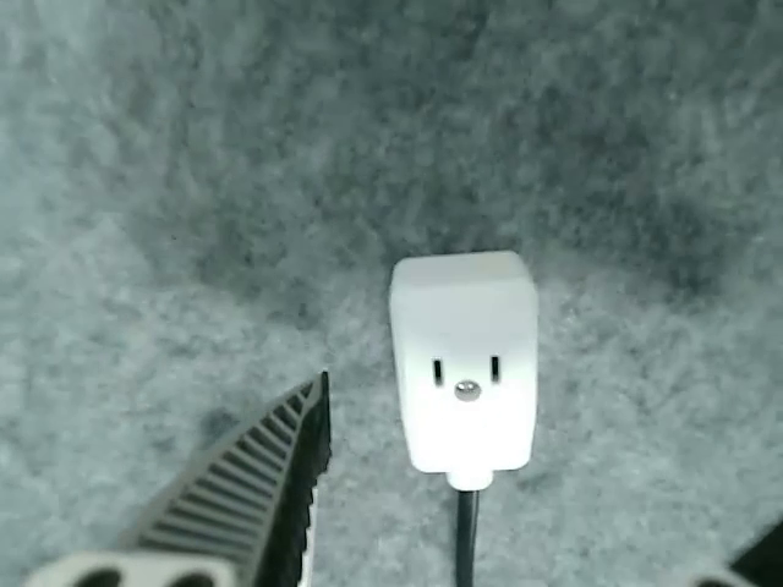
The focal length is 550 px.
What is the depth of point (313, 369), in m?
0.15
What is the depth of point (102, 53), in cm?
12.3
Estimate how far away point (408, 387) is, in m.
0.12
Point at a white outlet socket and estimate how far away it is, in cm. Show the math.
Location: (464, 360)
Endpoints: (397, 377), (536, 366)
Size in pixels = sqrt((536 - 397)**2 + (377 - 366)**2) = 139 px
Real size ~ 3.0 cm
Distance from the camera = focal length * real size / size in pixels = 550 * 3.0 / 139 = 11.9 cm
